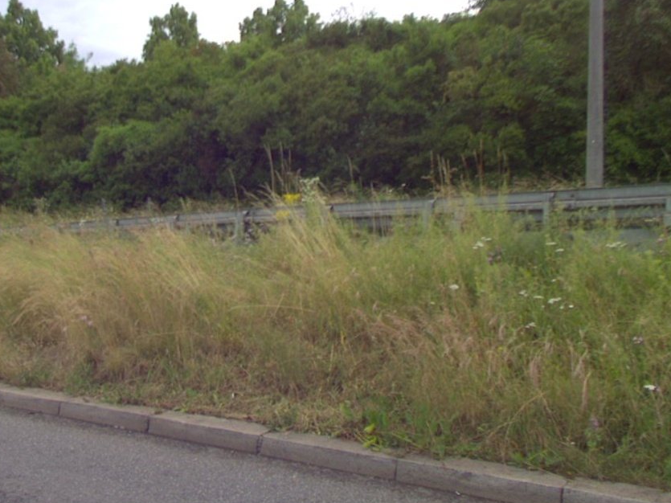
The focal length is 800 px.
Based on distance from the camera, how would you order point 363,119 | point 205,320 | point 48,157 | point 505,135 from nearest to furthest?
point 205,320 < point 505,135 < point 363,119 < point 48,157

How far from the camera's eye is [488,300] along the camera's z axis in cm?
648

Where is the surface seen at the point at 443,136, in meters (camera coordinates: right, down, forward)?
(3.01, -3.27, 24.49)

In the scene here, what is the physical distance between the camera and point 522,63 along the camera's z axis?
79.1ft

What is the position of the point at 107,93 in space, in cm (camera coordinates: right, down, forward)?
(-981, -667, 3350)

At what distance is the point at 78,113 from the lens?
33.6 m

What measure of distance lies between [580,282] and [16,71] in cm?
4306

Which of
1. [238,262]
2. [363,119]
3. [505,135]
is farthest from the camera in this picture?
[363,119]

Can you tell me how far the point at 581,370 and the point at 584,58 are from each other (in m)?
20.3

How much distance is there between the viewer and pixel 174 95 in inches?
1271

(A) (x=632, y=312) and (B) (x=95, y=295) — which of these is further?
(B) (x=95, y=295)

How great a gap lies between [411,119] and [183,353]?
19.0 metres

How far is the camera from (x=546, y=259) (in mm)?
7589

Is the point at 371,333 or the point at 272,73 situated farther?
the point at 272,73

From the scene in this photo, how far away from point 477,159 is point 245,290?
17.5m

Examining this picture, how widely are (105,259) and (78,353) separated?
1848 mm

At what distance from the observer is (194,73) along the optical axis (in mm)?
34073

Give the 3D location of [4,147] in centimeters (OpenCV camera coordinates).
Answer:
(-1441, -445, 3312)

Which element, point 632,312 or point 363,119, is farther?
point 363,119

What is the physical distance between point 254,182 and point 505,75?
8376mm

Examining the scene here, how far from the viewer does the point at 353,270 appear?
293 inches

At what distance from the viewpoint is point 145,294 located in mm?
7826

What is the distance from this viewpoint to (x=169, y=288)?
8030 mm
